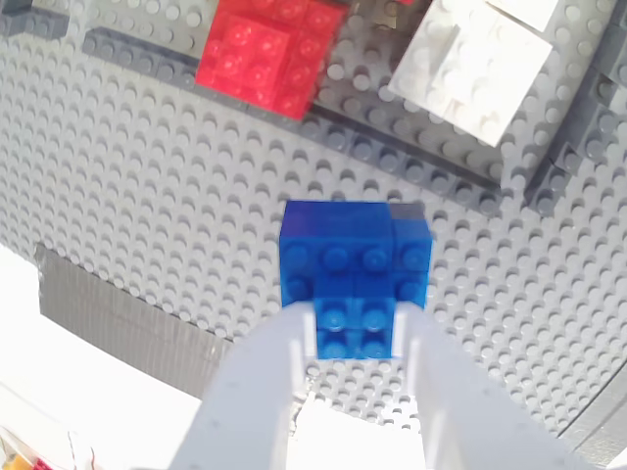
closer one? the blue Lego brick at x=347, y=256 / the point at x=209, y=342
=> The blue Lego brick at x=347, y=256
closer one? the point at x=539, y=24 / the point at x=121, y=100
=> The point at x=539, y=24
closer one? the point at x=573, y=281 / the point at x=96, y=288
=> The point at x=573, y=281
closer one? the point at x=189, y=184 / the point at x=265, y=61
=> The point at x=265, y=61
